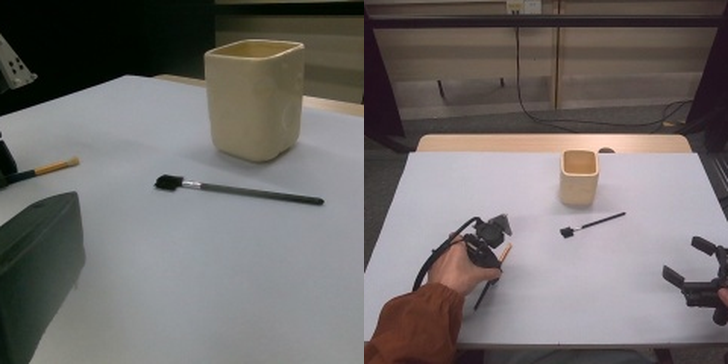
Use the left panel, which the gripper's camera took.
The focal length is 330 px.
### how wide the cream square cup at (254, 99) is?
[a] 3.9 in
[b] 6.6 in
[a]

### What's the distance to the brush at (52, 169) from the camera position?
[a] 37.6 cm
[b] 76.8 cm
[a]

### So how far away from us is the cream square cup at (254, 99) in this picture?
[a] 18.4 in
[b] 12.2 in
[b]

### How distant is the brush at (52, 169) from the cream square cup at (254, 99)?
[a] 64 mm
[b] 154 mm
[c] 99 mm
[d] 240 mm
[d]

